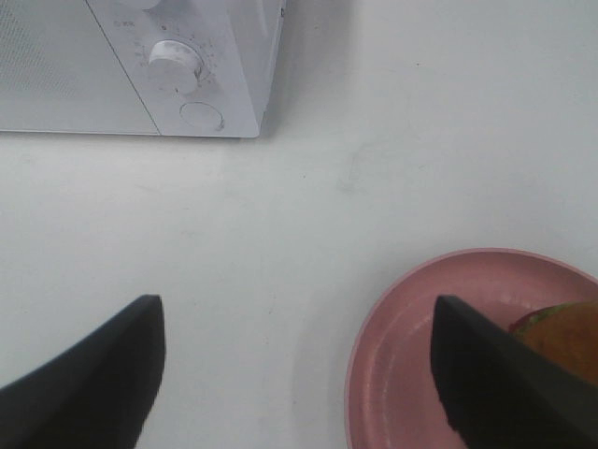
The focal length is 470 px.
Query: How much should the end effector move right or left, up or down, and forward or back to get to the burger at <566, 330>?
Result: To touch the burger at <566, 330>, the robot must shift its gripper 5.5 in to the right, 2.9 in down and 3.9 in forward.
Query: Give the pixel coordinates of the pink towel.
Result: I can't tell, because I don't see any pink towel.
